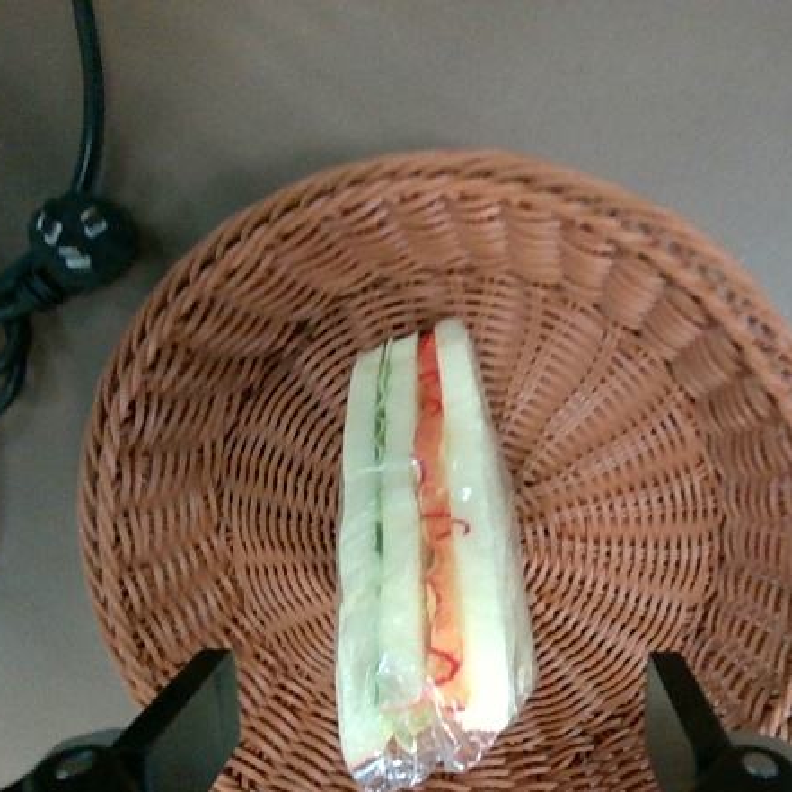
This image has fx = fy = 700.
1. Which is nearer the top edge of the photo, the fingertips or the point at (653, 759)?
the fingertips
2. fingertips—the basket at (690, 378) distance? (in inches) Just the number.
6.2
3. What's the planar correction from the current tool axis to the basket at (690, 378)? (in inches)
right 3.4, up 2.3
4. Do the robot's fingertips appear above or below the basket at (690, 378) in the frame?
below
